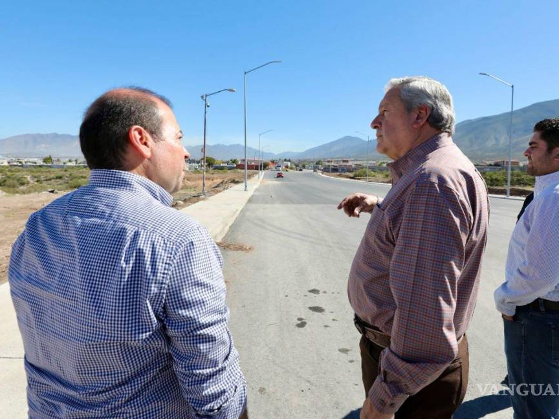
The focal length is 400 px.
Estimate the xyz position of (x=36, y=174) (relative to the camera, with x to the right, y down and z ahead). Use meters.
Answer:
(-36.01, -5.23, 61.03)

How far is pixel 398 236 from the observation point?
153 cm

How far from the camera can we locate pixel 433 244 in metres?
1.45

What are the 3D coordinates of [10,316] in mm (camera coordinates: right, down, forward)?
(-2849, 1135, 4365)

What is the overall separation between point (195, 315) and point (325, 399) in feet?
7.21

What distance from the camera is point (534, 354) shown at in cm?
207

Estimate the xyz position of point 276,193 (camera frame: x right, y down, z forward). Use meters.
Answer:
(-0.18, -1.13, 27.44)

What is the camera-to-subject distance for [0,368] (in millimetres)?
3285

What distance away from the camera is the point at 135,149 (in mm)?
1455

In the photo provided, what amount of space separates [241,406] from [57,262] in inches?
31.5

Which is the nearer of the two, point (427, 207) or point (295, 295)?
point (427, 207)

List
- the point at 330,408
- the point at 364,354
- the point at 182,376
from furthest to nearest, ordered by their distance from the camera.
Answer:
1. the point at 330,408
2. the point at 364,354
3. the point at 182,376

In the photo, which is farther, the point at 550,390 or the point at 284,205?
the point at 284,205

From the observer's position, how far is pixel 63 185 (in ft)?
132

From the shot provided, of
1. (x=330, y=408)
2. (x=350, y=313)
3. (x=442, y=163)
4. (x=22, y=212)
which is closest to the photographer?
(x=442, y=163)

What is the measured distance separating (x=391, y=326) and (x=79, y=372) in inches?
47.0

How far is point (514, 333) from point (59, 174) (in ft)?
224

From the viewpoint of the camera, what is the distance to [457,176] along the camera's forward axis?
1524mm

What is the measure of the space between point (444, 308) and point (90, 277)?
1.21m

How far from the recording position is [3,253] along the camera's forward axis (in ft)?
28.0

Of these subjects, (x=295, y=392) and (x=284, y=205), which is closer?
(x=295, y=392)

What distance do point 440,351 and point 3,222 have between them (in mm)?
15938

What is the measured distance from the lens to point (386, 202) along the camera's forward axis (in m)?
1.67
